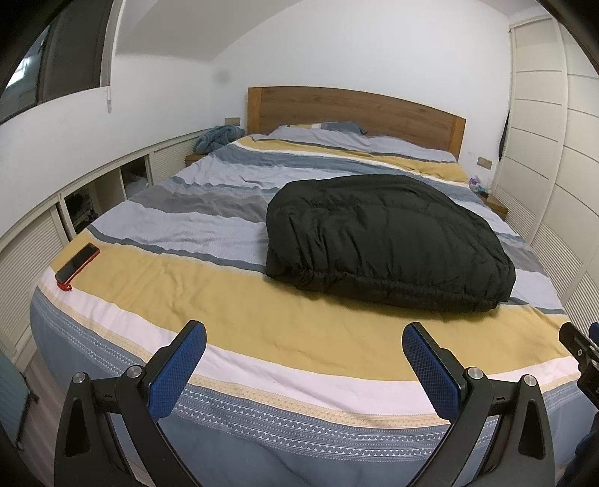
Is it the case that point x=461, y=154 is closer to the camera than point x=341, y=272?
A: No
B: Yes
A: No
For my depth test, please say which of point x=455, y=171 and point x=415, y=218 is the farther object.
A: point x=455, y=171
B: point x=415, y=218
A: point x=455, y=171
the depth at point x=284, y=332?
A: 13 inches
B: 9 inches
A: 13 inches
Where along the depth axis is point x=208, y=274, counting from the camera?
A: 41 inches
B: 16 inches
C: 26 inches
B: 16 inches
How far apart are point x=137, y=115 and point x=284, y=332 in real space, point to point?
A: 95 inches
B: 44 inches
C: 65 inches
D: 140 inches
C: 65 inches
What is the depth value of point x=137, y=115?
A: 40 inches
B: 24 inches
A: 40 inches
